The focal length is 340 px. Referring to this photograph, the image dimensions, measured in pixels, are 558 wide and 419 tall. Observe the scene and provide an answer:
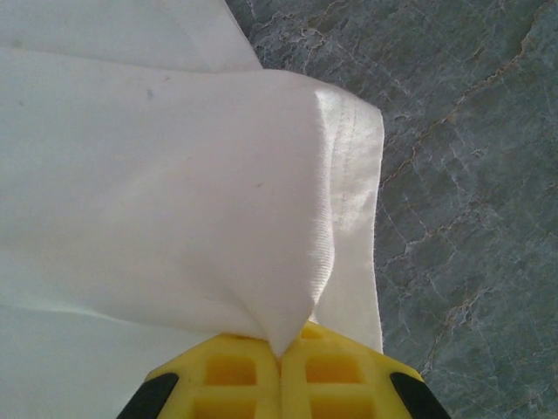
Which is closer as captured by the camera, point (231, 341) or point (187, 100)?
point (231, 341)

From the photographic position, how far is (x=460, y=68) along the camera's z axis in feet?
0.511

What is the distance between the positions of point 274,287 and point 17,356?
11.7 cm

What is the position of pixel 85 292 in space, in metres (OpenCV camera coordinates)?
(-0.073, 0.032, 0.126)

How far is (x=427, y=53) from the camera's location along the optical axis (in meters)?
0.154

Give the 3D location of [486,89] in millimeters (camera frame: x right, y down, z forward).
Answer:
(95, -55, 158)

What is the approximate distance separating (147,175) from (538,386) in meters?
0.207

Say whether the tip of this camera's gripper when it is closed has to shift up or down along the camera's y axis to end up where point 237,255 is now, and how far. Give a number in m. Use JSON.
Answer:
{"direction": "up", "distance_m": 0.020}

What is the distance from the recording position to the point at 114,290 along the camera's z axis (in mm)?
125

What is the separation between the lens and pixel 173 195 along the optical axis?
4.93 inches

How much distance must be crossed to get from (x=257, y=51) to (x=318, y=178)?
69mm

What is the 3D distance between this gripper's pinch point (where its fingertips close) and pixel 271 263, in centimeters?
2.0

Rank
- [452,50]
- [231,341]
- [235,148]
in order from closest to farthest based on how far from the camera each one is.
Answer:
[231,341] → [235,148] → [452,50]

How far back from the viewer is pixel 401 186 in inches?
6.11

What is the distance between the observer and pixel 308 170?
4.59 inches

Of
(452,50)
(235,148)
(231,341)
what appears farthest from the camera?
(452,50)

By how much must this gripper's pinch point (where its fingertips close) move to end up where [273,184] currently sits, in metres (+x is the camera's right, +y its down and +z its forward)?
(-0.004, -0.043, 0.023)

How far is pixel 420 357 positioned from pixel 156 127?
155 millimetres

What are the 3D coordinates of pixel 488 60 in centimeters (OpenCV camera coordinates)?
(9.6, -6.8, 15.7)

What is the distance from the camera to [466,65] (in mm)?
156

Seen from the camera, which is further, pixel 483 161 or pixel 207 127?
pixel 483 161

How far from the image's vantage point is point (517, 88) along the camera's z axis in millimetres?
159

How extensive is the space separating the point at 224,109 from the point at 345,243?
2.89 inches

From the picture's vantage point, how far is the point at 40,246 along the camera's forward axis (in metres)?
0.125

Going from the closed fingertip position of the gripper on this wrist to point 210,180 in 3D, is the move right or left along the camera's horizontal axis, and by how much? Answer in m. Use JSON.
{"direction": "left", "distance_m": 0.027}

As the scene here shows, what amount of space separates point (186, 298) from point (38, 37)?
118 mm

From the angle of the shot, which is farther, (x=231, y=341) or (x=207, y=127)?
(x=207, y=127)
